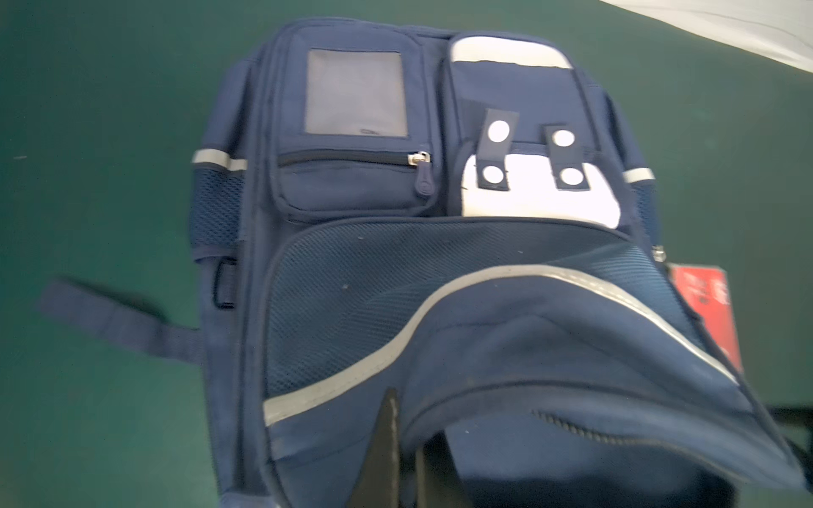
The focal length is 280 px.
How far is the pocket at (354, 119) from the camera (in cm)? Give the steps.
Actual size ≈ 12.4 cm
Edge pixels: (274, 125), (437, 114)
Size in the image = sqrt((437 - 274)^2 + (125 - 114)^2) = 163 px
Distance from the camera = focal length * actual size / size in the image = 280 * 12.4 / 163 = 21.3 cm
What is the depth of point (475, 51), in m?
0.251
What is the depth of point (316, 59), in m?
0.229
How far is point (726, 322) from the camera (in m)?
0.326
